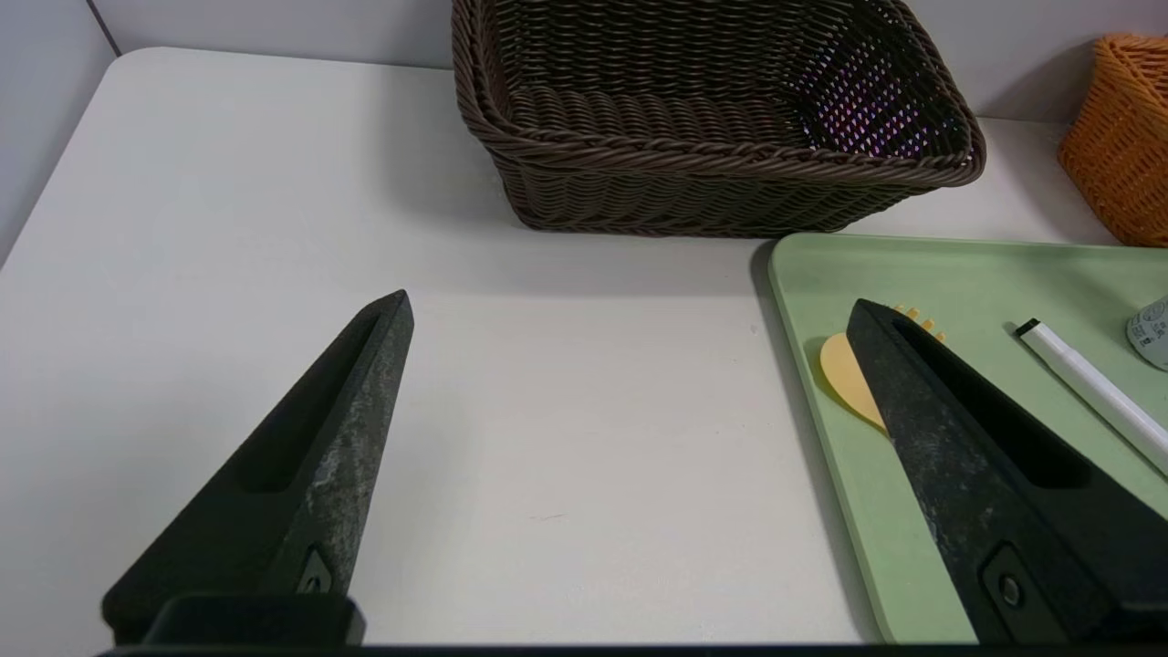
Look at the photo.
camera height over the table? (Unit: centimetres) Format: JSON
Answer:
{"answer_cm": 28.0}
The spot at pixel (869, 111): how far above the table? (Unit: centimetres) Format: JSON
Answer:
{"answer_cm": 5.7}
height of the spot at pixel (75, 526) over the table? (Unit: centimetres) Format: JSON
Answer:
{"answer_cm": 0.0}
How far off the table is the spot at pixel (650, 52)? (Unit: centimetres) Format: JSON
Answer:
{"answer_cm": 4.2}
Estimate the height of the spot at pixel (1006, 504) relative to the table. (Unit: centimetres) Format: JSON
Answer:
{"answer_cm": 21.1}
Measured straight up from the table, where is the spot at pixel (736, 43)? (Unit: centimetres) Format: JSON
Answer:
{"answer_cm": 5.4}
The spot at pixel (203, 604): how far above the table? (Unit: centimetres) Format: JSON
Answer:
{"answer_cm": 21.0}
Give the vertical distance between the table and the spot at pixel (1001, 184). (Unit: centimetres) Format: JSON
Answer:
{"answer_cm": 0.0}
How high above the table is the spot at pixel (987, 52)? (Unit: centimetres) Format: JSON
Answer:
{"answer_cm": 5.8}
